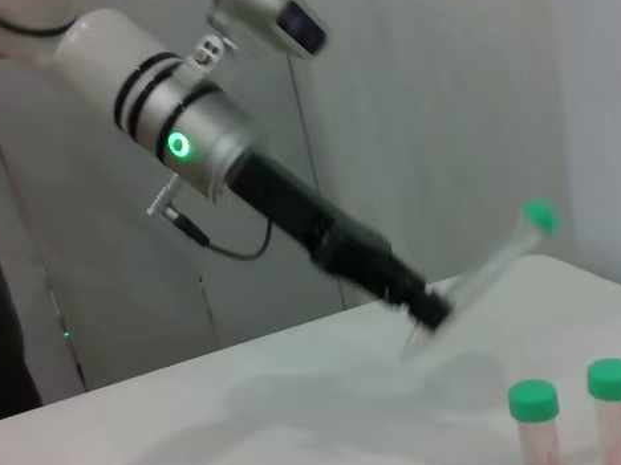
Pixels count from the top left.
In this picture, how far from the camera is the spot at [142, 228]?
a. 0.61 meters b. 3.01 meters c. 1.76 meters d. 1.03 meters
c
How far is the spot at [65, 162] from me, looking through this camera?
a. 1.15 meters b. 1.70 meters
b
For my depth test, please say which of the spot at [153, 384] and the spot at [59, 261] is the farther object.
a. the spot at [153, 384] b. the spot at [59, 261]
b
